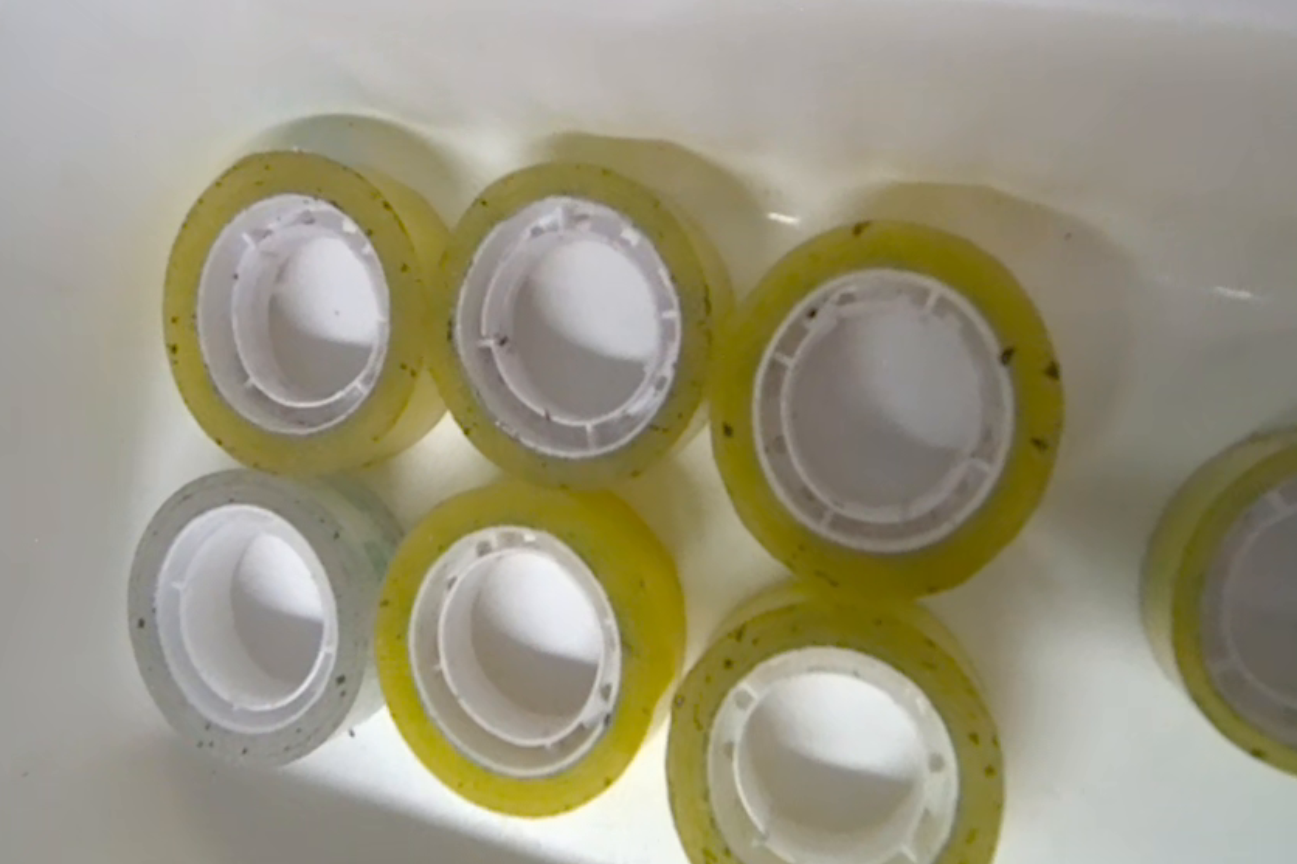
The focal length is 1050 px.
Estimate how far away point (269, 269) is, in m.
0.181
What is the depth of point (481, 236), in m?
0.161
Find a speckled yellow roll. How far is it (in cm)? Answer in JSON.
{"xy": [518, 714], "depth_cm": 17.6}
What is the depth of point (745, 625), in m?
0.154
